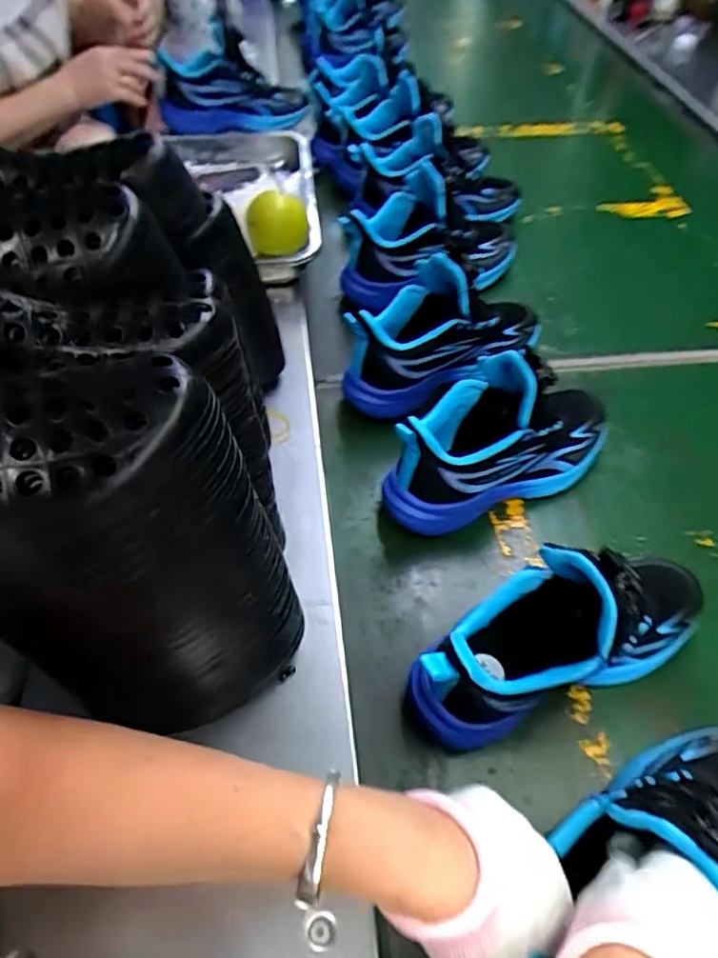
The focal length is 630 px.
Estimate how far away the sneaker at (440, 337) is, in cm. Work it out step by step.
Edges: (350, 404), (527, 306)
Physical span parallel to the image plane ≈ 21.2 cm
Span in the image = √((527 − 350)² + (404 − 306)²) = 202 px
Depth = focal length × physical span / span in the image = 630 × 21.2 / 202 = 66.1 cm
